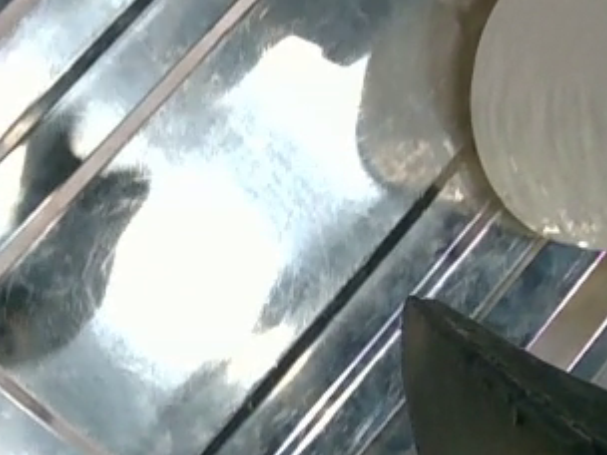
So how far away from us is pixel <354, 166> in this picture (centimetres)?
26.9
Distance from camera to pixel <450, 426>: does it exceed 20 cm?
no
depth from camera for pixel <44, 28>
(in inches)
8.8
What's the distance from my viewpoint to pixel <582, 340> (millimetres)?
315
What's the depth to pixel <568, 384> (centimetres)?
10.6
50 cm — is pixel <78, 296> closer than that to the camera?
yes
